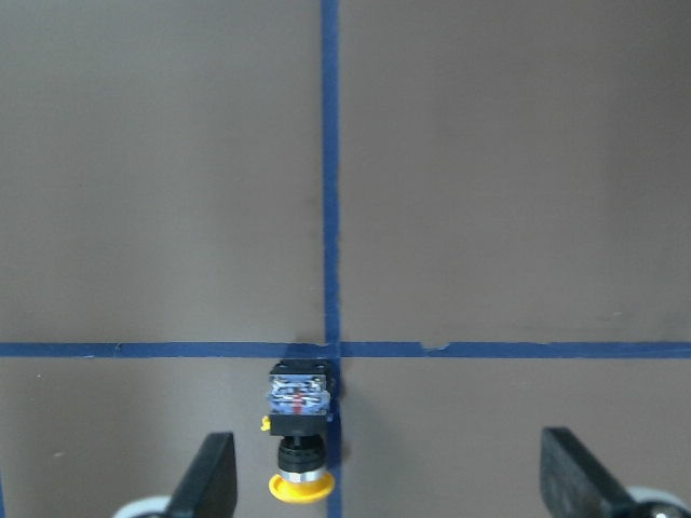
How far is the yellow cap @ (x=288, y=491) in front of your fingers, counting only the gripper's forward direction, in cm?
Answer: 16.0 cm.
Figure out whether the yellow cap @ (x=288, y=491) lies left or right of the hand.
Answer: Left.
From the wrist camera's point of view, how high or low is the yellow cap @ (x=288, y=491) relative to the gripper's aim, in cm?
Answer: 11.2 cm down.
